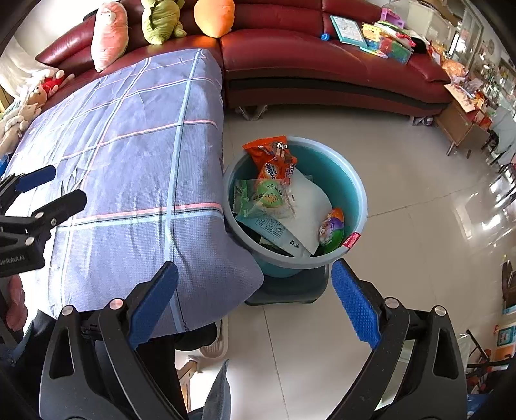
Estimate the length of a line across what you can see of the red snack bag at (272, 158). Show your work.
Actual size ≈ 7.9 cm
Endpoints: (263, 138), (282, 179)
Size in the image = √((282 - 263)² + (179 - 138)²) = 45 px
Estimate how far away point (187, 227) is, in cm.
19.5
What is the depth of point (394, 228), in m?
0.741
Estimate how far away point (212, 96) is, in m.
0.323
